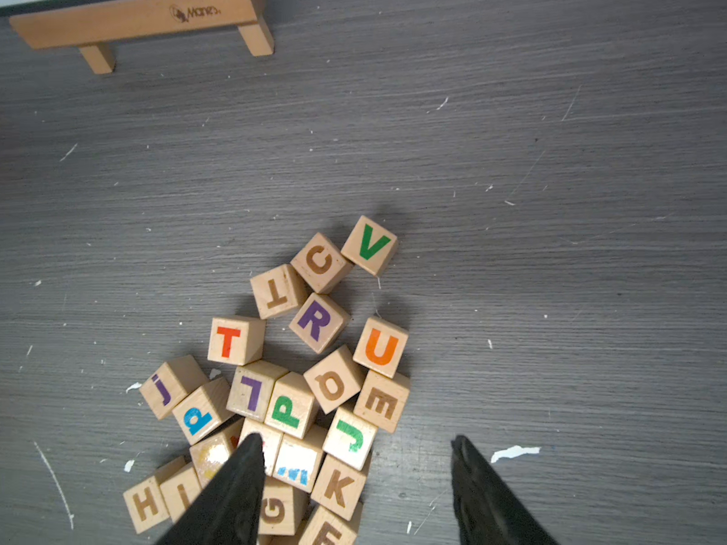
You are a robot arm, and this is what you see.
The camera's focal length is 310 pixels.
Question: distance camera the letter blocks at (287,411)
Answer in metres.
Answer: 0.208 metres

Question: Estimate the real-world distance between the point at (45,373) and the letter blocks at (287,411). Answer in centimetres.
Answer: 25.5 centimetres

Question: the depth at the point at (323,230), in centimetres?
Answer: 24.4 centimetres

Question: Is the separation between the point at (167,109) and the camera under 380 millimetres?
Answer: Yes

